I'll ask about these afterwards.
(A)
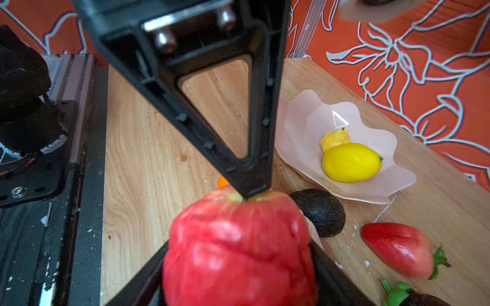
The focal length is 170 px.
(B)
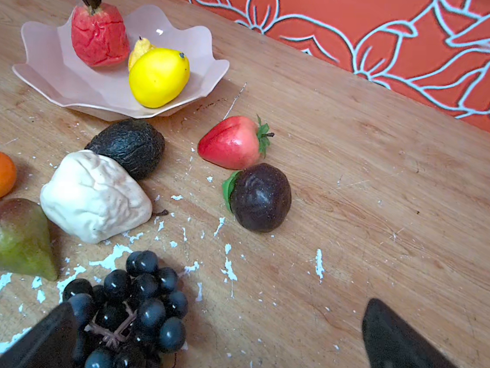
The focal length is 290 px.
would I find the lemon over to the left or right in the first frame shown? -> Right.
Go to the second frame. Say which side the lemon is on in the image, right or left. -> Left.
